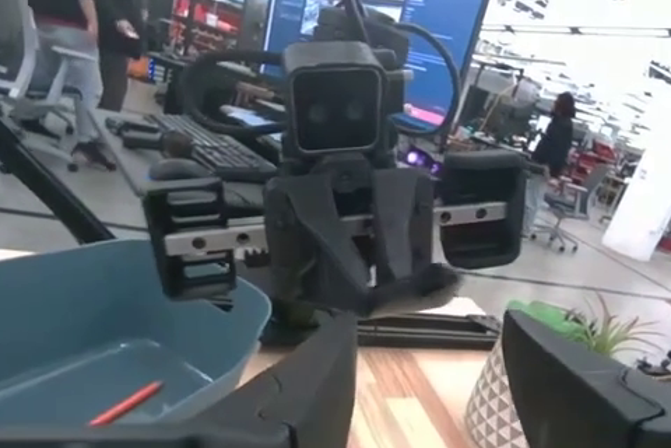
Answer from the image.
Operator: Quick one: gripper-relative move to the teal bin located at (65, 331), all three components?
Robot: Left 316 mm; down 165 mm; forward 273 mm.
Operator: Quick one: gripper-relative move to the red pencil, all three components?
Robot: Left 250 mm; down 221 mm; forward 234 mm.
